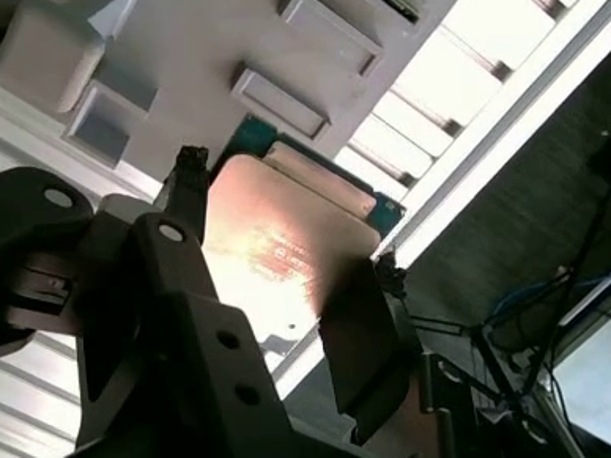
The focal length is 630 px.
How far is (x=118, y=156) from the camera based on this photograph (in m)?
0.34

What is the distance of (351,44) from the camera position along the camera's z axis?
344 millimetres

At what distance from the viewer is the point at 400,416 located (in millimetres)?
114

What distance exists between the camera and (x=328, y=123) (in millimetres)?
360

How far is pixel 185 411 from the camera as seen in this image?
0.241ft

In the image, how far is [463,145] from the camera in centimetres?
39.4

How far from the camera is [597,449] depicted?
1610 mm

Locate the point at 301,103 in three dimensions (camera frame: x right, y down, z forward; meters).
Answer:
(-0.003, -0.070, 0.358)

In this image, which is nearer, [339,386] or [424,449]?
[424,449]

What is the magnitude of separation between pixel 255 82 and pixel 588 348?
1.26m

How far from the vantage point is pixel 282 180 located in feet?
0.46

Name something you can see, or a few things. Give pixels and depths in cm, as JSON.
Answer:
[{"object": "cpu", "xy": [281, 249], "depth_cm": 14.9}]

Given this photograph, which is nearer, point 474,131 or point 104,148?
point 104,148

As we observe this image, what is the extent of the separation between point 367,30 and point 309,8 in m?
0.04

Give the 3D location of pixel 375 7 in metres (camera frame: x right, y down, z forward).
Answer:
(0.034, -0.109, 0.324)

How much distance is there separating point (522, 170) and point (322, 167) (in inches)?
50.28

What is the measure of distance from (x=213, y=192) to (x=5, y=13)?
0.821 ft

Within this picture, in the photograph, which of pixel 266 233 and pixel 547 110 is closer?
pixel 266 233
